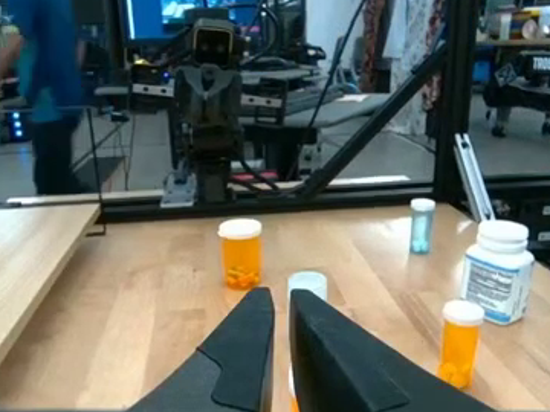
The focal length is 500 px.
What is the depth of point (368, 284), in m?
0.521
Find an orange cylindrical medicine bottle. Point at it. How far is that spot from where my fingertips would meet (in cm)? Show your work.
Where the fingertips would meet: pixel (277, 316), depth ≈ 11.0 cm
Orange cylindrical medicine bottle: pixel (239, 231), depth ≈ 50.7 cm
Ahead = object depth - fingertip depth = 50.7 - 11.0 = 39.7 cm
Right of the fingertips ≈ -0.3 cm
Down from the fingertips ≈ -1.8 cm
Total distance = sqrt(ahead^2 + right^2 + down^2) = sqrt(39.7^2 + (-0.3)^2 + (-1.8)^2) = 39.7 cm
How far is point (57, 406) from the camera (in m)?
0.364
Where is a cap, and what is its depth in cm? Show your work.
Pixel: (463, 313)
Edges: (443, 313), (483, 313)
Apparent size = 483 - 443 = 40 px
True size ≈ 2.6 cm
Depth = focal length * true size / apparent size = 500 * 2.6 / 40 = 32.5 cm
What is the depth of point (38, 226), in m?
0.618
